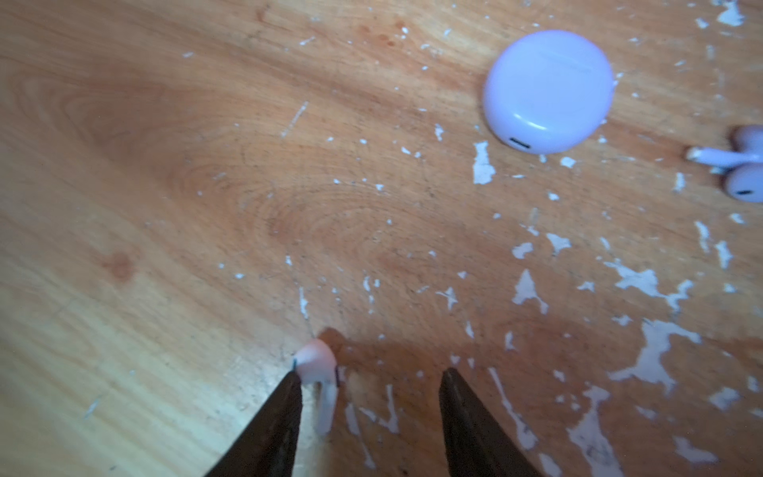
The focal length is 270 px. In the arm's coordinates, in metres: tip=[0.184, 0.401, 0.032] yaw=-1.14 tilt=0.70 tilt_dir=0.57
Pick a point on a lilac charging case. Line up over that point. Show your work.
Lilac charging case: pixel (549, 85)
Where the gripper would land: (374, 371)
Offset right in the picture ≈ 0.074 m
Offset up in the picture ≈ 0.105 m
Picture right, in the arm's axes = (cos(yaw), sin(yaw)) = (cos(-1.14), sin(-1.14)) = (0.418, -0.909)
Picture up, in the arm's axes = (-sin(yaw), cos(yaw)) = (0.909, 0.418)
Move = offset right × picture right + offset up × picture up = 0.074 × (0.418, -0.909) + 0.105 × (0.909, 0.418) = (0.126, -0.023) m
New position = tip + move = (0.184, 0.401) + (0.126, -0.023) = (0.310, 0.378) m
Length of the move = √(0.126² + (-0.023)²) = 0.128 m
Already lined up (within 0.02 m)? 0.128 ≥ 0.02, so no
